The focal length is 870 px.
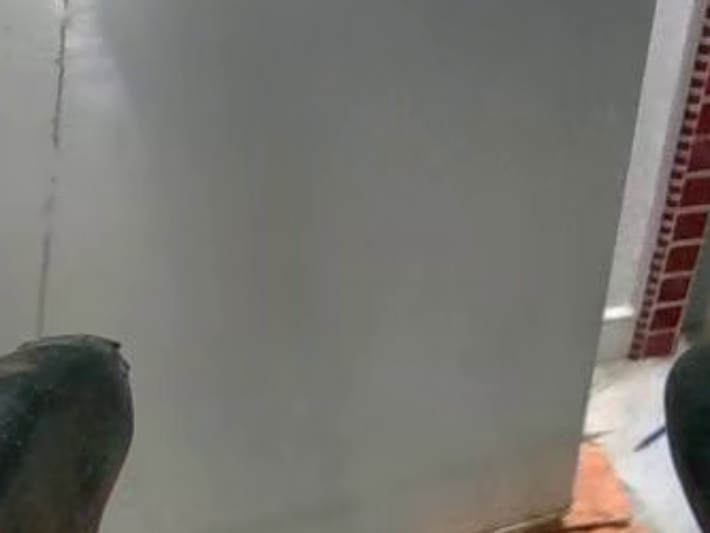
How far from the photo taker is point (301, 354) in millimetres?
552

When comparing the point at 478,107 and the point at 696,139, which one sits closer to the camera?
the point at 478,107

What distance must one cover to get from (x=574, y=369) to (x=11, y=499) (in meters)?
0.62

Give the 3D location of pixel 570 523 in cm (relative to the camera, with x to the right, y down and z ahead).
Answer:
(19.9, 23.6, 77.9)

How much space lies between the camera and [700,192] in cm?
107.7

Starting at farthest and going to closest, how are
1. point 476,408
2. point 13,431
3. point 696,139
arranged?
point 696,139 > point 476,408 > point 13,431

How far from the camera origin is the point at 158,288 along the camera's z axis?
496mm

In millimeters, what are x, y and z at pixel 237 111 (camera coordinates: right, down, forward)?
(-60, -80, 455)

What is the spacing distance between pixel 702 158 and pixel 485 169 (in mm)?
634

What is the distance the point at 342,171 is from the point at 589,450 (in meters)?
0.49

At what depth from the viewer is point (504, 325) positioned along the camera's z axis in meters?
0.60

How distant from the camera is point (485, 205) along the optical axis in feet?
1.75

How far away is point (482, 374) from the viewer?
61.8cm

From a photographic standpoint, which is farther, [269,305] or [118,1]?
[269,305]

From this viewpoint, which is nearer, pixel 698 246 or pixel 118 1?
pixel 118 1

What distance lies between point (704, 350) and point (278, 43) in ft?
1.23

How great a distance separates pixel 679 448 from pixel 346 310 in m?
0.45

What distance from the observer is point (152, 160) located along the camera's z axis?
454 millimetres

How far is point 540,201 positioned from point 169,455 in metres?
0.29

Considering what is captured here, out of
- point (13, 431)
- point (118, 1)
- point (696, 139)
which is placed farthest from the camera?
point (696, 139)

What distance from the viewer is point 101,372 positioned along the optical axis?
93 mm

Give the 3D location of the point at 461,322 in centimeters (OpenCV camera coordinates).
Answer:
(7.3, 3.8, 58.1)

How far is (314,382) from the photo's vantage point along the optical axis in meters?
0.57
